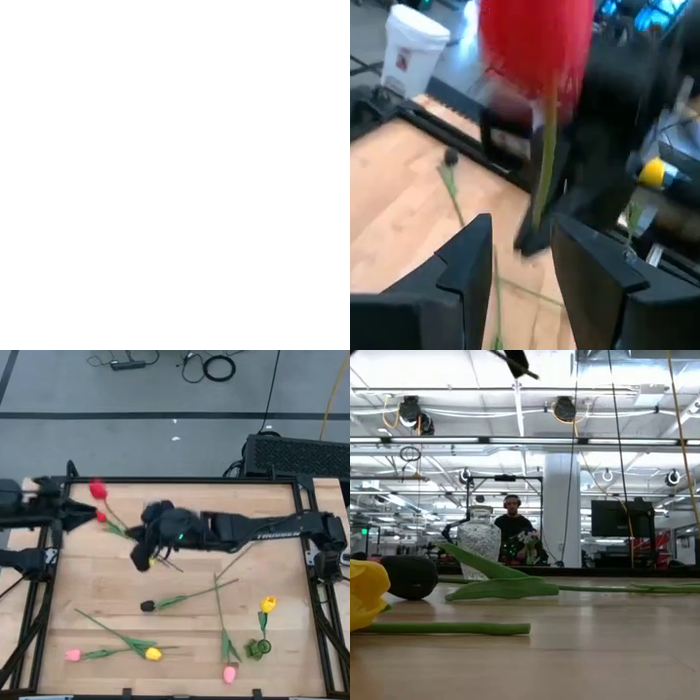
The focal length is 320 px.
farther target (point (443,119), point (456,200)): point (443,119)
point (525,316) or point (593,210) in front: point (593,210)
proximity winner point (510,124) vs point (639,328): point (639,328)
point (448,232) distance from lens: 594 mm
